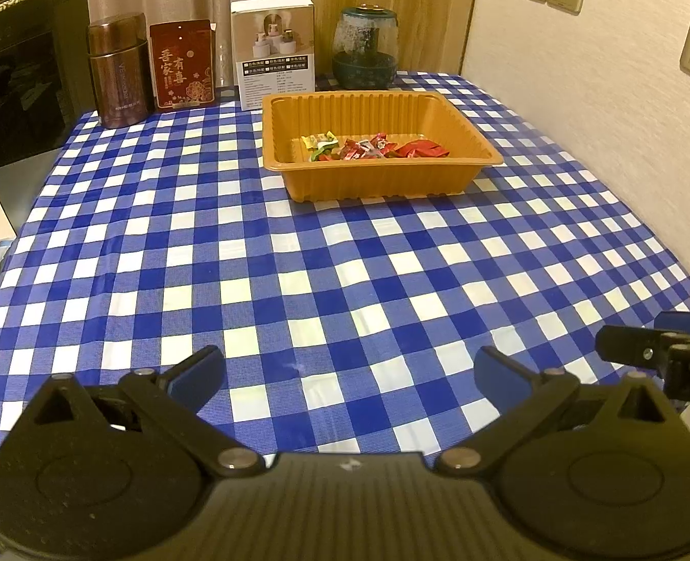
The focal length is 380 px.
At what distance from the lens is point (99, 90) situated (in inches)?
18.98

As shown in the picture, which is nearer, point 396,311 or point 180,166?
point 396,311

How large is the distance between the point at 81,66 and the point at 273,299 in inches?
30.61

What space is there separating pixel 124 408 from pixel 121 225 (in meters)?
0.374

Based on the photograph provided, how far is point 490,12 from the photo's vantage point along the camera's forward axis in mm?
625

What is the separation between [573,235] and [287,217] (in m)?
0.349

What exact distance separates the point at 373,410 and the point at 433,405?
0.045 meters

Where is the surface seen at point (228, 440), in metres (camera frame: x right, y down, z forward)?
(-0.023, 0.031, 0.067)

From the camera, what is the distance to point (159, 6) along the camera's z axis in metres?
1.059

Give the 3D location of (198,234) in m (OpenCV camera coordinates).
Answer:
(-0.155, -0.048, 0.379)

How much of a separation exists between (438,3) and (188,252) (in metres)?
0.730

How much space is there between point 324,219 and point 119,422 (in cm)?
34.6

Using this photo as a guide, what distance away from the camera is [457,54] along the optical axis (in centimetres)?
75.5

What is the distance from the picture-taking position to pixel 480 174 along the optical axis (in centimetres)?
48.9

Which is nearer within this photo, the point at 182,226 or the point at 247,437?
the point at 247,437

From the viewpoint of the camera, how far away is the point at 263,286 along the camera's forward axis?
34.0 centimetres

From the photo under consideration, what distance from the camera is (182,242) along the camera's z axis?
0.369 meters

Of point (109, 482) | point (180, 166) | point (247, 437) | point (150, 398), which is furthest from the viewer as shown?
point (180, 166)

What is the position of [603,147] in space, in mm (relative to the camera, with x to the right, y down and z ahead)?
(423, -211, 489)

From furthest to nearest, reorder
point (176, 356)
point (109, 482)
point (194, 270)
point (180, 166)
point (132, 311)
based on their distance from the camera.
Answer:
point (180, 166)
point (194, 270)
point (132, 311)
point (176, 356)
point (109, 482)

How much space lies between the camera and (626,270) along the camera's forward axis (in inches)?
14.76

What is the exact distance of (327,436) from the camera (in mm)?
251

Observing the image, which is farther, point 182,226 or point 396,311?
point 182,226
